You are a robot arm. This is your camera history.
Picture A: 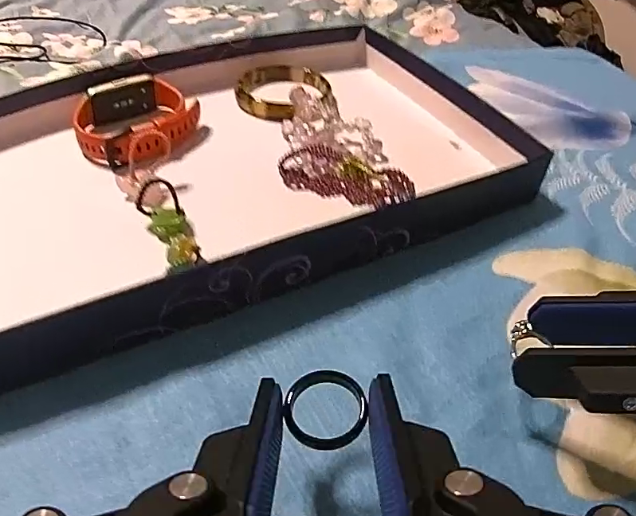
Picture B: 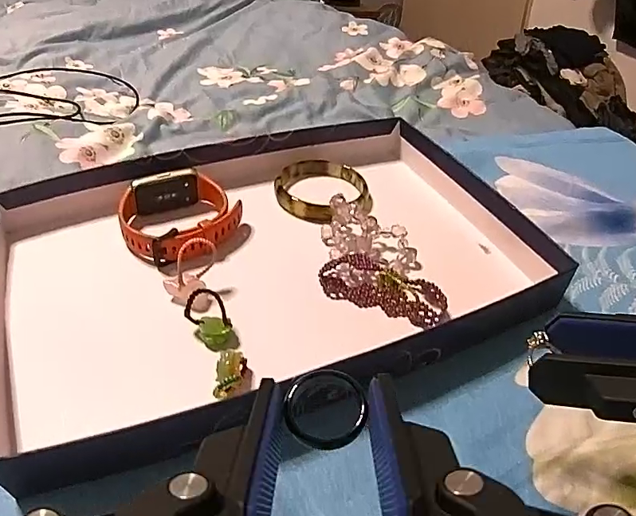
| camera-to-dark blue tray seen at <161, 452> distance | 17.1 cm |
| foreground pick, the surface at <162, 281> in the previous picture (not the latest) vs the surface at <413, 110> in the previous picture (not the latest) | the surface at <162, 281> in the previous picture (not the latest) |
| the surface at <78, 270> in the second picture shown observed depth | 25.3 cm |
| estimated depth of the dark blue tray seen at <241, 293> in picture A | 17.9 cm |
